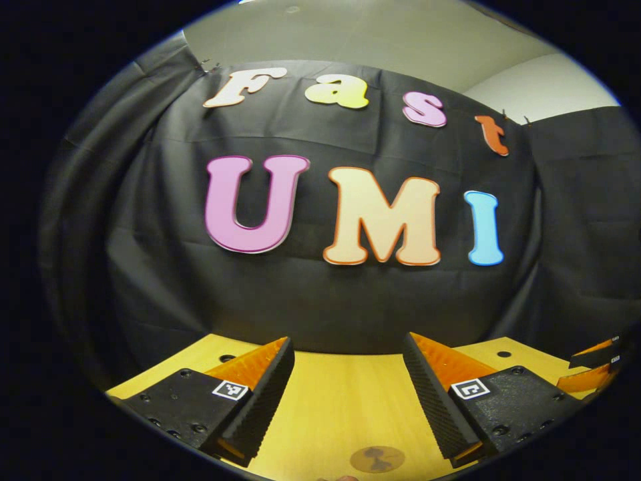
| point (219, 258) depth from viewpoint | 0.501 metres |
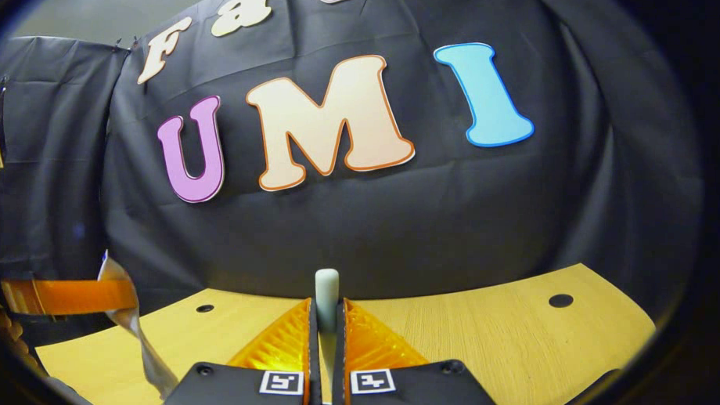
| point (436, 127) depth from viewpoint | 0.472 metres |
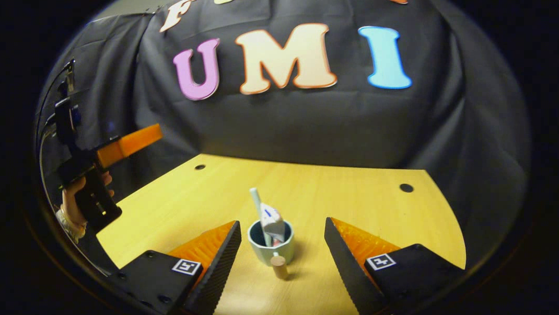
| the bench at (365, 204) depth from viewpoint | 0.393 metres |
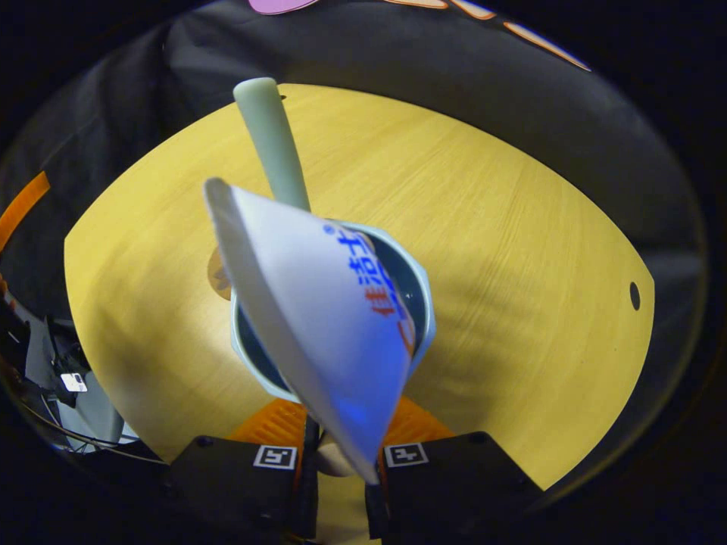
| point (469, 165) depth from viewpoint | 0.309 metres |
